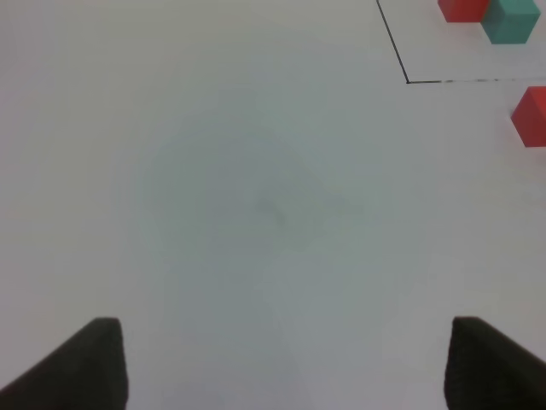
What is the depth value of pixel (x=261, y=245)? (Unit: cm) Roughly is fine.
Answer:
I'd say 38 centimeters.
I'd like to know the distance between pixel (x=124, y=66) and the red block near (x=532, y=115). (Unit: cm) Roughly is fine.
Answer:
They're about 36 centimeters apart.
Could you check if pixel (x=402, y=328) is closer to the camera than 60 centimeters? Return a boolean.
Answer:
True
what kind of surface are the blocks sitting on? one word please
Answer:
tabletop
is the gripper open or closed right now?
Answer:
it's wide open
What's the depth of the red block near (x=532, y=115) in this frame? (Unit: cm) Roughly is fine.
Answer:
I'd say 43 centimeters.
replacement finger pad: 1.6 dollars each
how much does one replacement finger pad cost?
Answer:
one replacement finger pad costs 1.6 dollars.
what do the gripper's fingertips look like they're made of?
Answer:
they look like they're made of black plastic or rubber.
